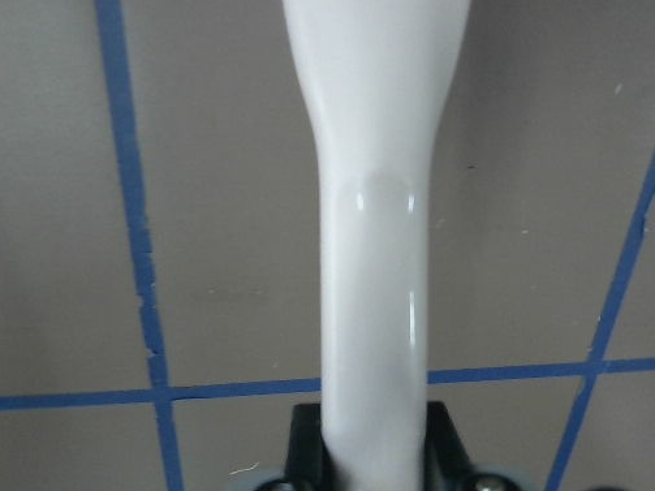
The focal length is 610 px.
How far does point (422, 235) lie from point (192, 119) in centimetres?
15.2

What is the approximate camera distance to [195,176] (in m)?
0.27

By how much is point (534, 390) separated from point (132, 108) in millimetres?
271

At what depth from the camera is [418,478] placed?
13.8cm

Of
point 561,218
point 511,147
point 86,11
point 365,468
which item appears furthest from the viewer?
point 561,218

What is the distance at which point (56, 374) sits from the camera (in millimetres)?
316

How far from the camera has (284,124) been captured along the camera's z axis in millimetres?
257

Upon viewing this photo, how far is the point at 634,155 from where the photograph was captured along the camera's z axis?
0.28 m

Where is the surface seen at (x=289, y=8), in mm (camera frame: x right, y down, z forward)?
(-8, -52, 129)

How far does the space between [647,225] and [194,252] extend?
0.739 ft

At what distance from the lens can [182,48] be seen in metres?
0.24

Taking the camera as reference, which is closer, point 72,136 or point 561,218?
point 72,136

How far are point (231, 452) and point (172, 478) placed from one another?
4.1cm

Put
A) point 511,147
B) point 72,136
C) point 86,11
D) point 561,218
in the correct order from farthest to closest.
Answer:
point 561,218, point 511,147, point 72,136, point 86,11

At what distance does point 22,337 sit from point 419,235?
0.813 ft

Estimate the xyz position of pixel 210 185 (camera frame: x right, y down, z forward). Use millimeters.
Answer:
(-52, -27, 269)

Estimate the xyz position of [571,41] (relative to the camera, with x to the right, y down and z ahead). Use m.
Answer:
(0.102, -0.086, 0.251)

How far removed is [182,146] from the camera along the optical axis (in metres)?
0.26

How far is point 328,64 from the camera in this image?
12.4 cm

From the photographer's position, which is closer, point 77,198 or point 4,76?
point 4,76

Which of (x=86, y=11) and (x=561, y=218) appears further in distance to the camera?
(x=561, y=218)

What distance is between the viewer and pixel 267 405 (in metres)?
0.34

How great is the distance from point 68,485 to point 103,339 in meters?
0.12
